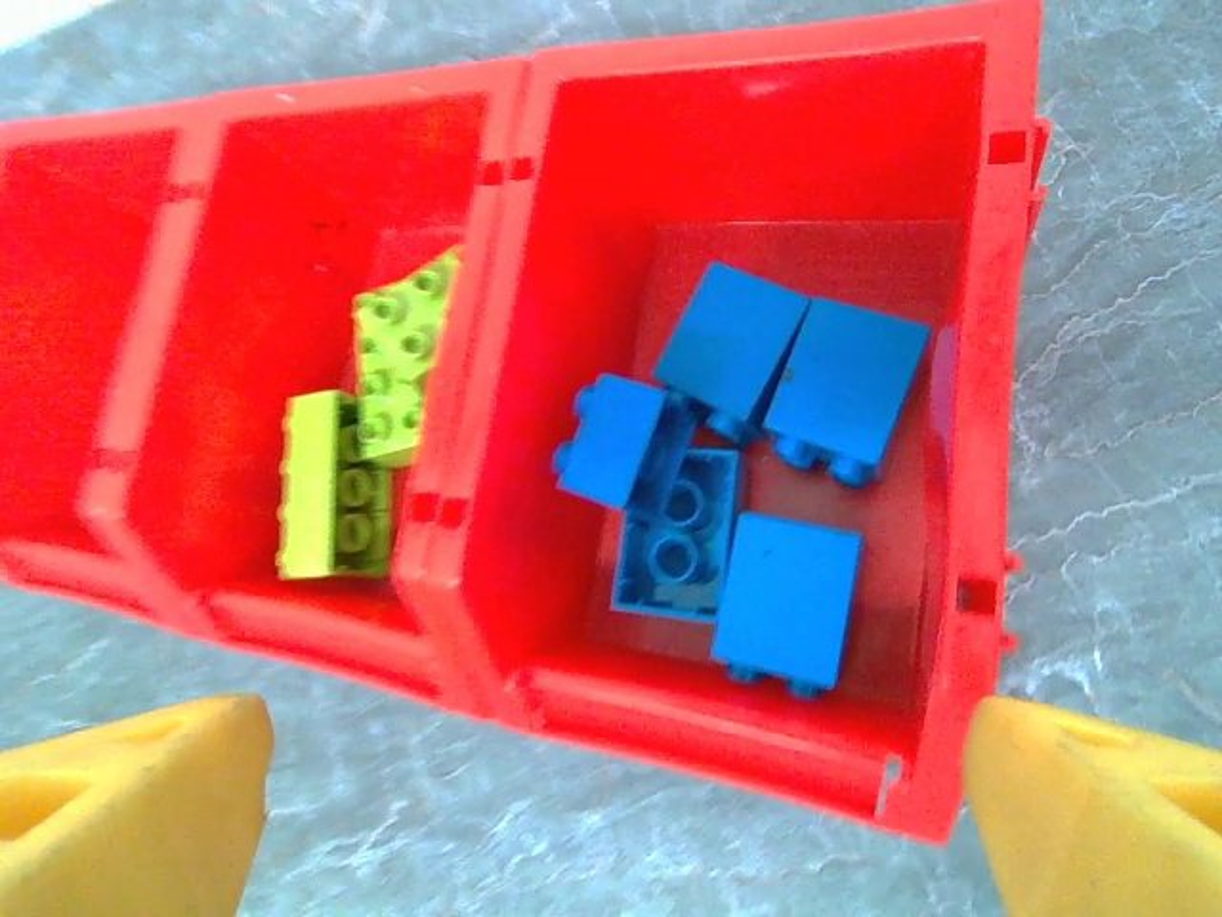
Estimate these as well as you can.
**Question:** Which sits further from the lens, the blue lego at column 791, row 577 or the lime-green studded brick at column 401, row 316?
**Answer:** The lime-green studded brick

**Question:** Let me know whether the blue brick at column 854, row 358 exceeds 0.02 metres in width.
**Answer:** Yes

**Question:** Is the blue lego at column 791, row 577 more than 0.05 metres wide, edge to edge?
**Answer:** No

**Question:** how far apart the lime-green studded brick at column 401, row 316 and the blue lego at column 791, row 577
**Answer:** 0.146 metres

